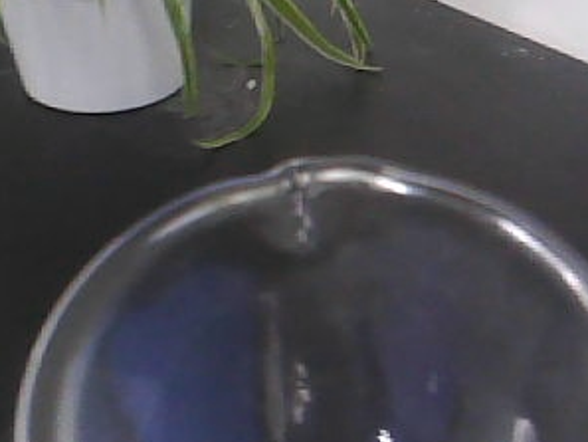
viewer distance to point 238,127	827 mm
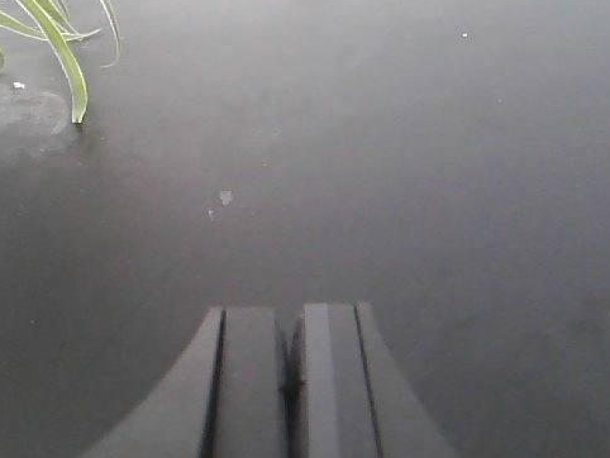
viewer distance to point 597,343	272 mm
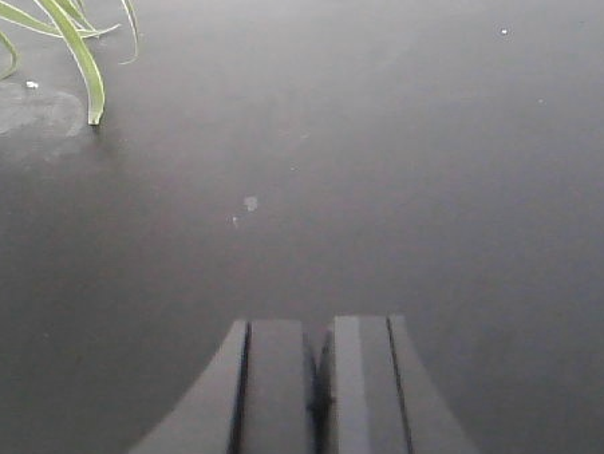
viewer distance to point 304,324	307 mm
